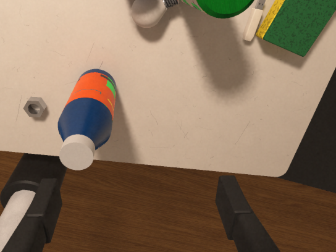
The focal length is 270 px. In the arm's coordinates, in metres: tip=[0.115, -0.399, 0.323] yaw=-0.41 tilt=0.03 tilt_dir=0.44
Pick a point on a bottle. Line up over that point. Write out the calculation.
Bottle: at (87, 118)
Spot straight below the gripper: (132, 41)
Gap right in the image ≈ -0.045 m
Gap up in the image ≈ -0.045 m
Image right, in the arm's axes = (cos(yaw), sin(yaw)) = (cos(-0.41), sin(-0.41)) = (0.917, -0.399)
Image up, in the arm's axes = (-sin(yaw), cos(yaw)) = (0.399, 0.917)
Move = gap right × image right + gap up × image up = -0.045 × (0.917, -0.399) + (-0.045) × (0.399, 0.917) = (-0.059, -0.023) m
New position = tip + move = (0.115, -0.399) + (-0.059, -0.023) = (0.056, -0.422) m
Distance to move = √((-0.059)² + (-0.023)²) = 0.063 m
Lined up to begin with (within 0.02 m)? 0.063 ≥ 0.02, so no
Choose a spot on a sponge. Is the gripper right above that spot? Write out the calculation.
Sponge: at (301, 8)
Spot straight below the gripper: (132, 41)
Gap right in the image ≈ 0.201 m
Gap up in the image ≈ 0.042 m
Image right, in the arm's axes = (cos(yaw), sin(yaw)) = (cos(-0.41), sin(-0.41)) = (0.917, -0.399)
Image up, in the arm's axes = (-sin(yaw), cos(yaw)) = (0.399, 0.917)
Move = gap right × image right + gap up × image up = 0.201 × (0.917, -0.399) + 0.042 × (0.399, 0.917) = (0.201, -0.042) m
New position = tip + move = (0.115, -0.399) + (0.201, -0.042) = (0.316, -0.441) m
Distance to move = √(0.201² + (-0.042)²) = 0.205 m
Lined up (within 0.02 m)? 0.205 ≥ 0.02, so no
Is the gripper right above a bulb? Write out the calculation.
Bulb: at (152, 8)
Spot straight below the gripper: (132, 41)
Gap right in the image ≈ 0.024 m
Gap up in the image ≈ 0.045 m
Image right, in the arm's axes = (cos(yaw), sin(yaw)) = (cos(-0.41), sin(-0.41)) = (0.917, -0.399)
Image up, in the arm's axes = (-sin(yaw), cos(yaw)) = (0.399, 0.917)
Move = gap right × image right + gap up × image up = 0.024 × (0.917, -0.399) + 0.045 × (0.399, 0.917) = (0.040, 0.032) m
New position = tip + move = (0.115, -0.399) + (0.040, 0.032) = (0.155, -0.367) m
Distance to move = √(0.040² + 0.032²) = 0.051 m
Lined up (within 0.02 m)? 0.051 ≥ 0.02, so no
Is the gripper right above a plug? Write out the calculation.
Plug: at (253, 20)
Spot straight below the gripper: (132, 41)
Gap right in the image ≈ 0.153 m
Gap up in the image ≈ 0.026 m
Image right, in the arm's axes = (cos(yaw), sin(yaw)) = (cos(-0.41), sin(-0.41)) = (0.917, -0.399)
Image up, in the arm's axes = (-sin(yaw), cos(yaw)) = (0.399, 0.917)
Move = gap right × image right + gap up × image up = 0.153 × (0.917, -0.399) + 0.026 × (0.399, 0.917) = (0.151, -0.037) m
New position = tip + move = (0.115, -0.399) + (0.151, -0.037) = (0.266, -0.436) m
Distance to move = √(0.151² + (-0.037)²) = 0.155 m
Lined up (within 0.02 m)? 0.155 ≥ 0.02, so no
